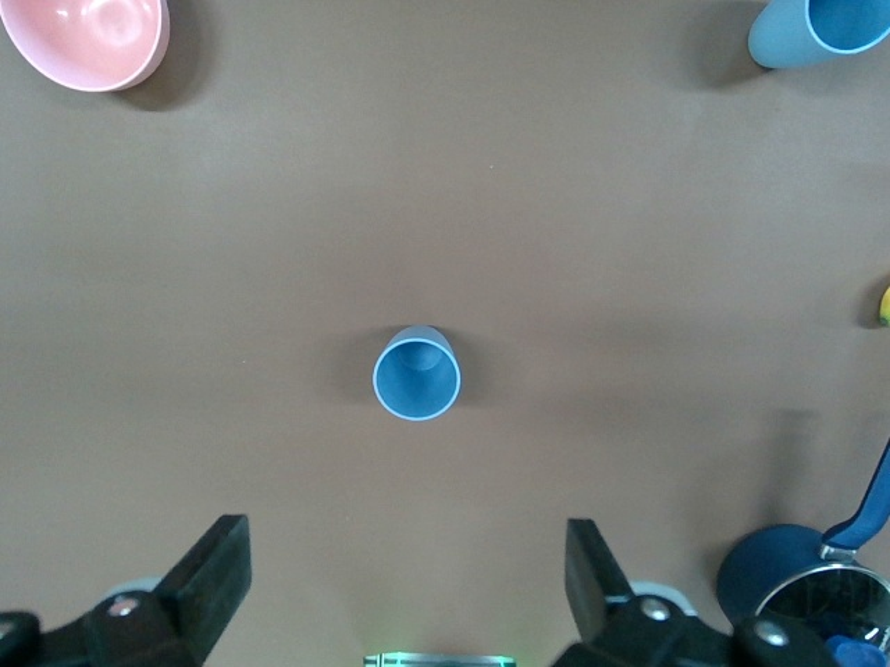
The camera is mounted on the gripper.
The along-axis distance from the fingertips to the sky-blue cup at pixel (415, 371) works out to 42.0 cm.
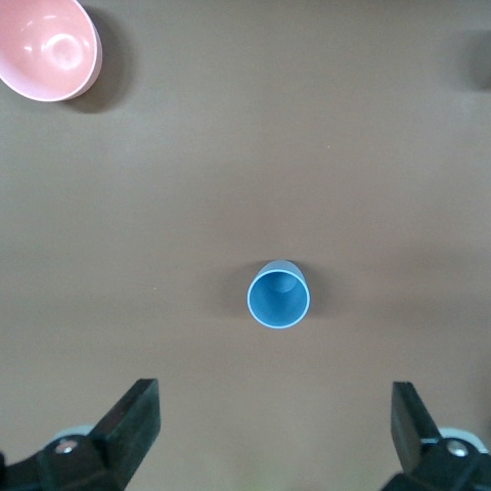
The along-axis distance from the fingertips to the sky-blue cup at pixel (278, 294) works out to 42.8 cm.
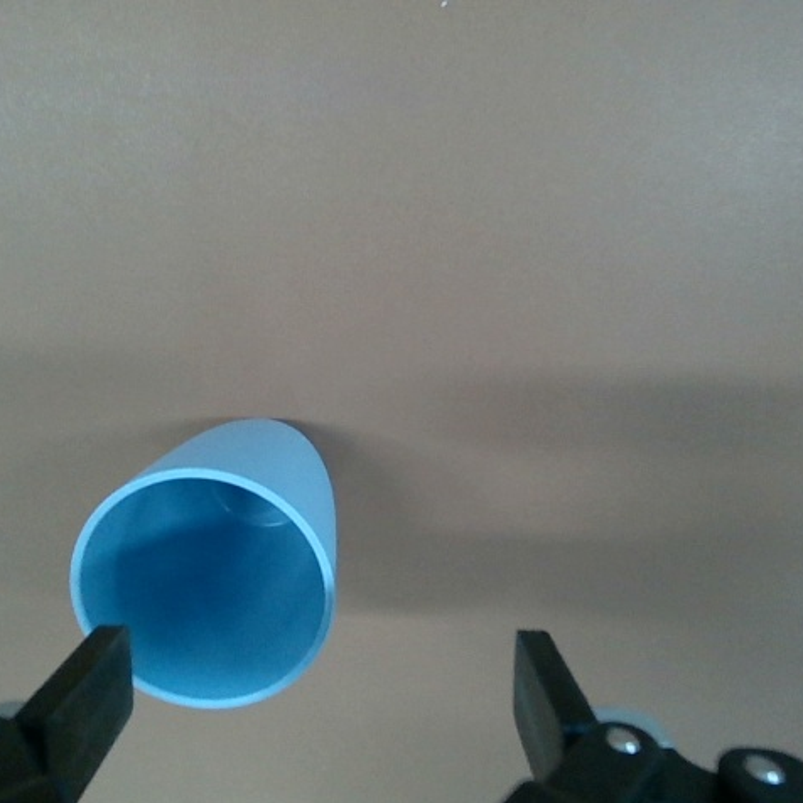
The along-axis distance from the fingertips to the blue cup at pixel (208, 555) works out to 10.4 cm.
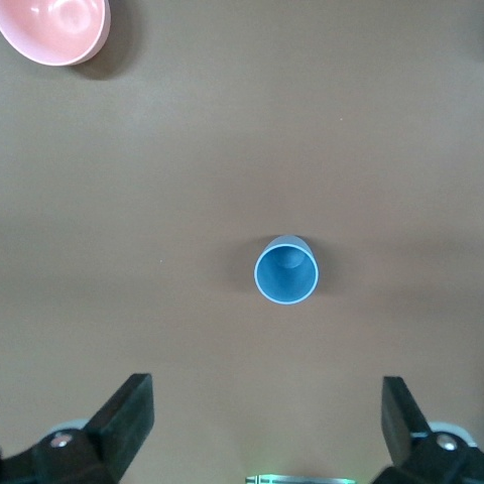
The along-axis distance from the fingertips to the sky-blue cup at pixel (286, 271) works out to 41.2 cm.
